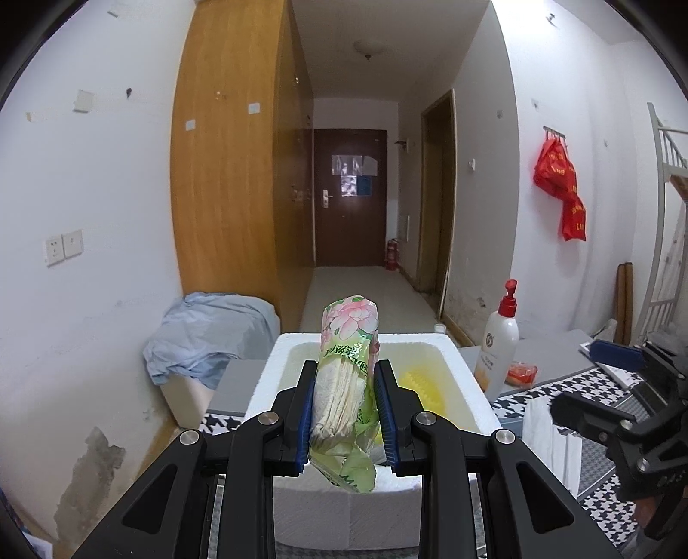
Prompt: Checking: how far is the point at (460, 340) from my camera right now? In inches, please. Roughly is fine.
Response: about 74 inches

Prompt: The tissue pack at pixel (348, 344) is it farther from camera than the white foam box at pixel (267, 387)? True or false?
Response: false

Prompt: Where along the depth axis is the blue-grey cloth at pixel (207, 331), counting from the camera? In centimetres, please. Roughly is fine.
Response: about 104 centimetres

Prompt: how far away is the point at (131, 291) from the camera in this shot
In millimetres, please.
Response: about 859 millimetres

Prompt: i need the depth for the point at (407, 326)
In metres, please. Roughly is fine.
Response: about 2.18 metres

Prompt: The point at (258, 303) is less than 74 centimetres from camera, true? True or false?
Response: false

